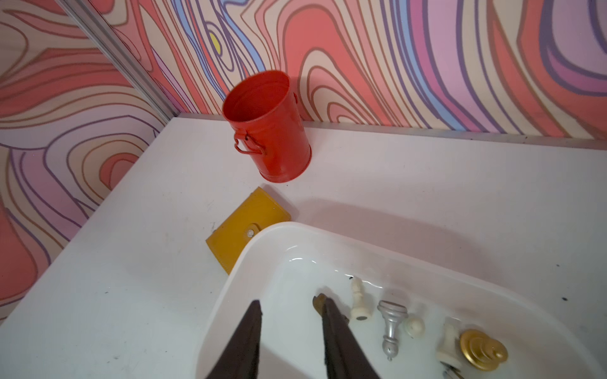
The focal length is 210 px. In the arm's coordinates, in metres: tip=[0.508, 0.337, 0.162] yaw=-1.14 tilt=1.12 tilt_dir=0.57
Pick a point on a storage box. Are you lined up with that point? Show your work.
Storage box: pixel (236, 272)
Spot straight below the gripper: (336, 336)
Gap right in the image ~ -0.091 m
Gap up in the image ~ 0.051 m
Image right, in the arm's axes = (cos(yaw), sin(yaw)) = (cos(-1.14), sin(-1.14)) = (0.418, -0.909)
Image up, in the arm's axes = (-sin(yaw), cos(yaw)) = (0.909, 0.418)
Move = gap right * image right + gap up * image up = -0.091 * (0.418, -0.909) + 0.051 * (0.909, 0.418) = (0.008, 0.104) m
New position = tip + move = (0.508, 0.337) + (0.008, 0.104) = (0.516, 0.441) m
Distance to move = sqrt(0.008**2 + 0.104**2) = 0.104 m
Lined up (within 0.02 m)? 0.104 >= 0.02, so no
